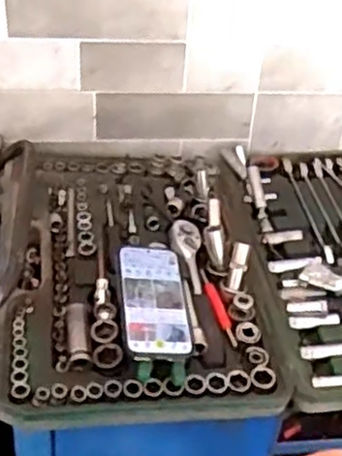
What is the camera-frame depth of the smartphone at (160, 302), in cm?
81.9
